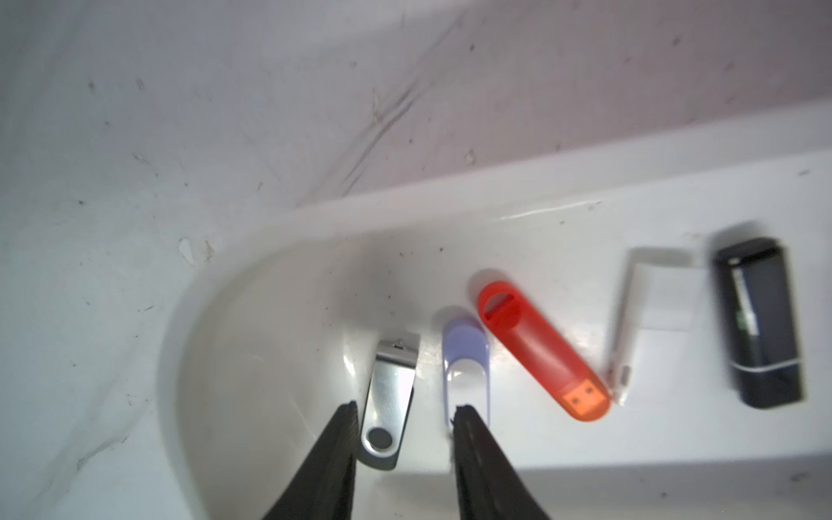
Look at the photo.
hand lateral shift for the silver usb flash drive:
left 0.9 cm
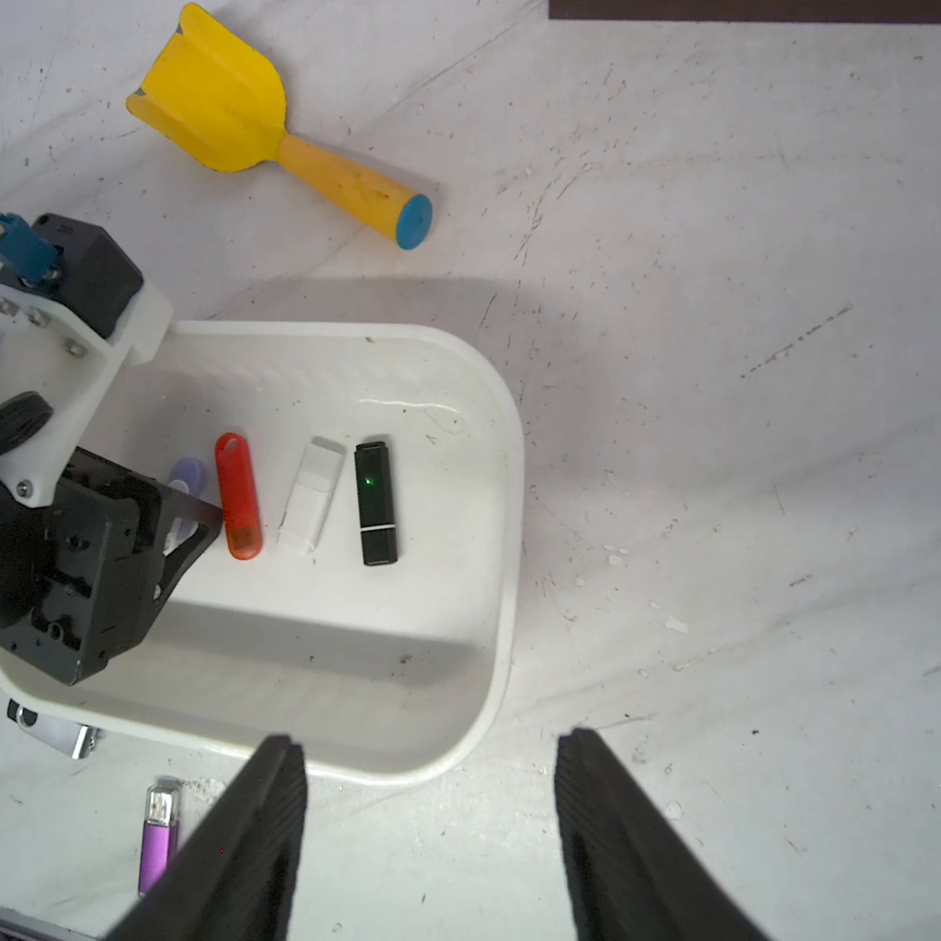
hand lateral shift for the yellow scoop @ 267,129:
left 9.5 cm
